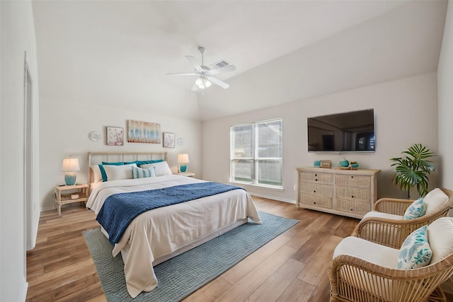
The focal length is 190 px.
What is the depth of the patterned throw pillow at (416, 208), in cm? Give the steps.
Edges: (404, 211), (425, 211)
Actual size: about 20.4 cm
Size in the image = 425 - 404 = 21 px
Distance = focal length * actual size / size in the image = 190 * 20.4 / 21 = 184.6 cm
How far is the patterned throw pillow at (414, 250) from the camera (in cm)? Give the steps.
Edges: (421, 226), (421, 267)
Actual size: about 24.4 cm
Size in the image = 267 - 226 = 41 px
Distance = focal length * actual size / size in the image = 190 * 24.4 / 41 = 113.1 cm
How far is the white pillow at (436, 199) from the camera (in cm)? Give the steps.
Edges: (425, 214), (448, 196)
Actual size: about 27.4 cm
Size in the image = sqrt((448 - 425)^2 + (214 - 196)^2) = 29 px
Distance = focal length * actual size / size in the image = 190 * 27.4 / 29 = 179.5 cm
